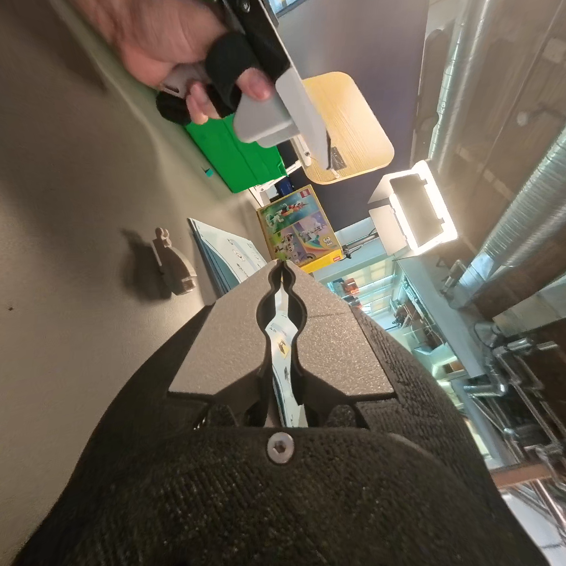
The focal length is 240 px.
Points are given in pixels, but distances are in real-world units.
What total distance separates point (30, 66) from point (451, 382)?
20.952ft

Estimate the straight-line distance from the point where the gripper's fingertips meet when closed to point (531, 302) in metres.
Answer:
3.850

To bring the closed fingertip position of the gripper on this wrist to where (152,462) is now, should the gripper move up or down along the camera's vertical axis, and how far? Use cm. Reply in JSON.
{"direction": "down", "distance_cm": 5.0}

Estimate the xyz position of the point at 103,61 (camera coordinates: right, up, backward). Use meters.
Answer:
(-0.149, 0.184, -0.197)

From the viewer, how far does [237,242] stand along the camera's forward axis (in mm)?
314

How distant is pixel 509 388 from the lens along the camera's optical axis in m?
4.070

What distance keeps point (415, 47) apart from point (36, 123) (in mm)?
1944

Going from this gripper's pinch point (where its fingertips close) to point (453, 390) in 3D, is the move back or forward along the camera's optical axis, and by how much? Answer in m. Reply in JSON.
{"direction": "forward", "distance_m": 4.728}

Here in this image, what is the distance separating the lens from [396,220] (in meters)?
0.829

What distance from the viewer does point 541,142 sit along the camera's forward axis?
7.969 feet

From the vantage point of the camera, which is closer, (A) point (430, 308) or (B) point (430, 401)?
(B) point (430, 401)

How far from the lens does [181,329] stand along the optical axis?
0.085 metres

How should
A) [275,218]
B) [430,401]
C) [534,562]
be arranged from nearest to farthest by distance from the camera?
[534,562]
[430,401]
[275,218]

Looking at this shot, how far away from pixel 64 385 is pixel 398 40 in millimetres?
1939

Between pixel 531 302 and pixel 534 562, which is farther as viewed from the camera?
pixel 531 302

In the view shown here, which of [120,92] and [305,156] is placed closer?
[120,92]

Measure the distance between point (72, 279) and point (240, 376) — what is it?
0.089m

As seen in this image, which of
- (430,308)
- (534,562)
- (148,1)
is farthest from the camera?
(430,308)

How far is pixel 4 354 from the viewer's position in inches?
2.87

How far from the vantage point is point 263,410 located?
0.664 ft

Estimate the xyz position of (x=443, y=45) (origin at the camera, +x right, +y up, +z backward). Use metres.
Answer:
(0.859, 1.274, -1.273)

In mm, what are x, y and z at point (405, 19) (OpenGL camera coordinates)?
(626, 1353, -1217)

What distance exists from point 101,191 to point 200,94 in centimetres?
11.0

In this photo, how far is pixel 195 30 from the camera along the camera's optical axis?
14.9 centimetres

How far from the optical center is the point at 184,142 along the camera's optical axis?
305mm

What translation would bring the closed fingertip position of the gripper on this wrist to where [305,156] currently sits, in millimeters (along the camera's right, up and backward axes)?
(56, 296, -426)

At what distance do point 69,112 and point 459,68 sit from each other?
10.984 feet
